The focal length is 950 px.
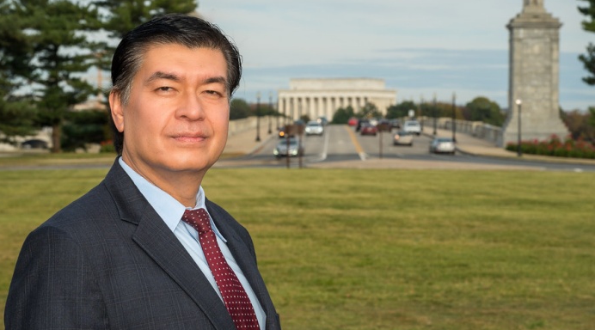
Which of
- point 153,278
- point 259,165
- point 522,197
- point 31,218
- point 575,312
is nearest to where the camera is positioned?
point 153,278

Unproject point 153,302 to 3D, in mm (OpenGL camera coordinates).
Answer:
(-402, -383, -2647)

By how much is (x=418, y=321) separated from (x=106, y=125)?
2622 inches

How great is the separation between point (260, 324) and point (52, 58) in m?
65.8

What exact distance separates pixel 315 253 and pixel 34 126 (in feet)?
174

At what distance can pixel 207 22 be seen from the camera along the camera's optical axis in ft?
9.95

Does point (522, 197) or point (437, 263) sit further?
point (522, 197)

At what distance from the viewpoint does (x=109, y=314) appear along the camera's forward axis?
2.60 m

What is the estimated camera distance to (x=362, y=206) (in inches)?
987

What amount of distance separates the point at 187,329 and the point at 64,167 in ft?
157

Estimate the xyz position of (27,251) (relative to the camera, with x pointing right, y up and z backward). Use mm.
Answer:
(-732, -235, -2575)

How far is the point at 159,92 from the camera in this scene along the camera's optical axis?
9.60 ft

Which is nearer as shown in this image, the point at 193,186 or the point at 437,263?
the point at 193,186

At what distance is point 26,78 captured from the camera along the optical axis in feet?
211

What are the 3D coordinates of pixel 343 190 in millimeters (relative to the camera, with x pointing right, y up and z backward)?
(1490, -822, -30699)

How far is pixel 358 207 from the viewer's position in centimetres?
2484

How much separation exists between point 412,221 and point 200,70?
18835 millimetres

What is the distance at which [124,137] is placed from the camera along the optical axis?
305cm

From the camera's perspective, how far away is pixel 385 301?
12.2 meters

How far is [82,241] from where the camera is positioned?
2.60 meters

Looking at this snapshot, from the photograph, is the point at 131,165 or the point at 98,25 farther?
the point at 98,25

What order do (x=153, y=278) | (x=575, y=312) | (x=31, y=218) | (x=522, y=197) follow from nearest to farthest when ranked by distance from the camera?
(x=153, y=278)
(x=575, y=312)
(x=31, y=218)
(x=522, y=197)

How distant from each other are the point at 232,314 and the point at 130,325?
36cm
